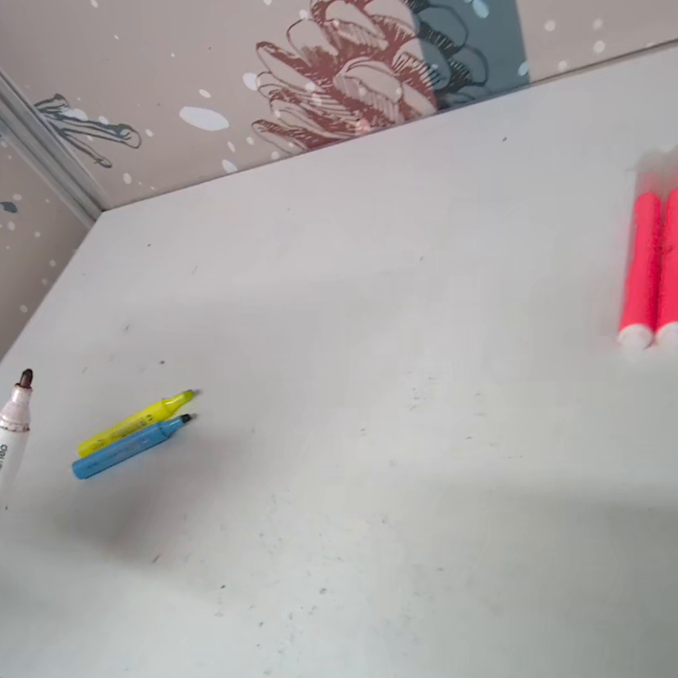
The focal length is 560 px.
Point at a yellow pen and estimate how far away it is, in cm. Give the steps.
Position in the image: (157, 412)
Endpoints: (77, 453), (196, 393)
Apparent span = sqrt((196 - 77)**2 + (453 - 393)**2) = 133 px
True span ~ 11.7 cm
Distance = focal length * true span / apparent span = 560 * 11.7 / 133 = 49.3 cm
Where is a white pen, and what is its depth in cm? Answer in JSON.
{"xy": [9, 429], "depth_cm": 26.3}
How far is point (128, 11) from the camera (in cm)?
58.7
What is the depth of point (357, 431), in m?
0.353
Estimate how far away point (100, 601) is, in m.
0.387
